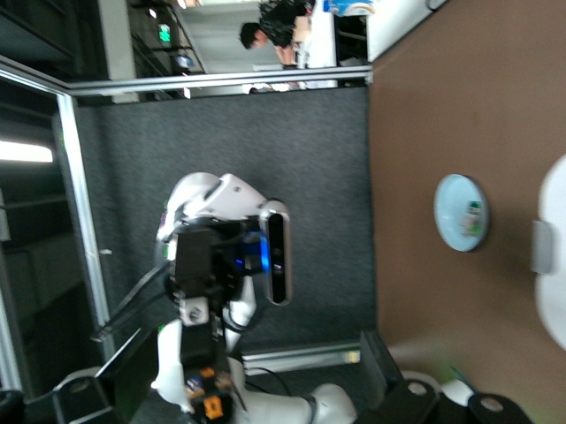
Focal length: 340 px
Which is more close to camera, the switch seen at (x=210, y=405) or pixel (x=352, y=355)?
the switch seen at (x=210, y=405)
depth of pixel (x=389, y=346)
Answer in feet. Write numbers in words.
five feet
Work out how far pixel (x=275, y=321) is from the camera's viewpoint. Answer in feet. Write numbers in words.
five feet
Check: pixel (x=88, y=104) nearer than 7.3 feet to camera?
yes
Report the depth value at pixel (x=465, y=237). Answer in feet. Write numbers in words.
three feet
